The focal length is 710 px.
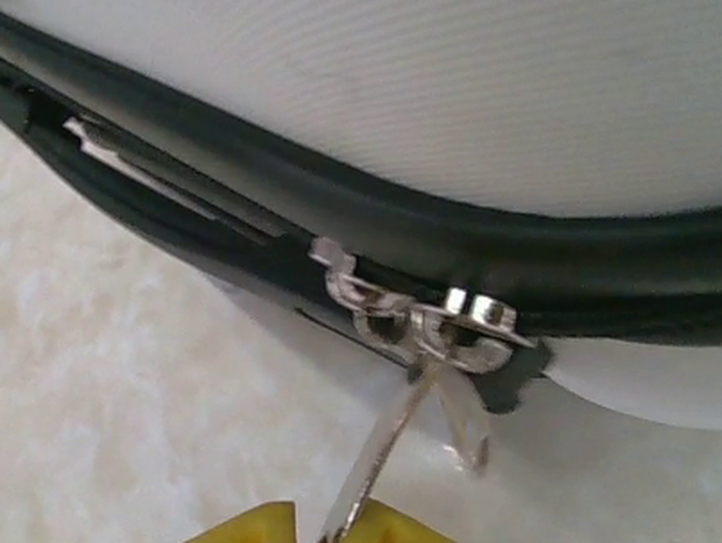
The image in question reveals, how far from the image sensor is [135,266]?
276 millimetres

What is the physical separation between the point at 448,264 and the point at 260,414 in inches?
5.95

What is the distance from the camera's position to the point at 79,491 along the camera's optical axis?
23.5 centimetres

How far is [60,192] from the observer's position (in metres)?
0.327

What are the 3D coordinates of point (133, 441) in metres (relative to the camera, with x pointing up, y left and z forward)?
(-0.058, 0.078, 0.234)

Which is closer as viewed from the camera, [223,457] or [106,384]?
[223,457]

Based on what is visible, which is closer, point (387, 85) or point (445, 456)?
point (387, 85)

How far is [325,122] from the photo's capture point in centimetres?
7.1

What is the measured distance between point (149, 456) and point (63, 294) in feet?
0.322

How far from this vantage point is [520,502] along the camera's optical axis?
0.171 m

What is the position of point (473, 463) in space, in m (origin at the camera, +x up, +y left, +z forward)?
(-0.047, -0.027, 0.177)

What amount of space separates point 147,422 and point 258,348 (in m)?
0.048

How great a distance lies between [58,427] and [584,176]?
0.243 metres

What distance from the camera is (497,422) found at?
182mm

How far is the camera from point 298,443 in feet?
0.673

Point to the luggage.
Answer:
[439, 20]

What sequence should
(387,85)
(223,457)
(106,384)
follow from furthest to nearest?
(106,384)
(223,457)
(387,85)

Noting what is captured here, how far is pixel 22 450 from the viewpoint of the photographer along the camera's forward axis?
10.13 inches
